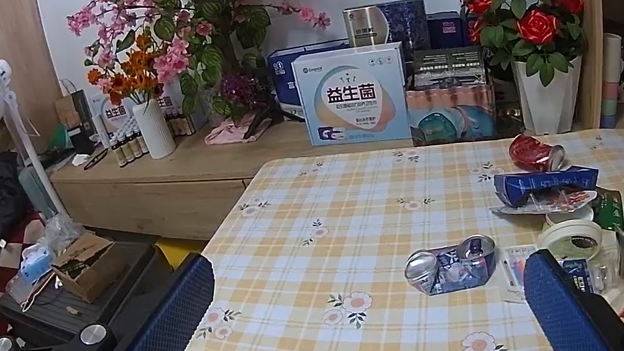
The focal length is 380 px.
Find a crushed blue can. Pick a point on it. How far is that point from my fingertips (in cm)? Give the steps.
Where the fingertips would meet: pixel (364, 243), depth ≈ 13.1 cm
Crushed blue can: pixel (452, 266), depth ≈ 49.7 cm
Ahead = object depth - fingertip depth = 49.7 - 13.1 = 36.6 cm
Right of the fingertips ≈ 12.0 cm
Down from the fingertips ≈ 13.3 cm
Straight-line distance = √(ahead² + right² + down²) = √(36.6² + 12.0² + 13.3²) = 40.7 cm
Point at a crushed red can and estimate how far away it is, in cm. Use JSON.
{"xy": [536, 152], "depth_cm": 68.5}
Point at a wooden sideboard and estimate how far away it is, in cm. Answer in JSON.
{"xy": [169, 166], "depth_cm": 111.3}
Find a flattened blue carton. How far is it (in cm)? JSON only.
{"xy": [545, 183], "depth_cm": 49.9}
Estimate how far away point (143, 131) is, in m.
1.14
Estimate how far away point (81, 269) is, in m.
0.78
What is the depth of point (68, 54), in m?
1.41
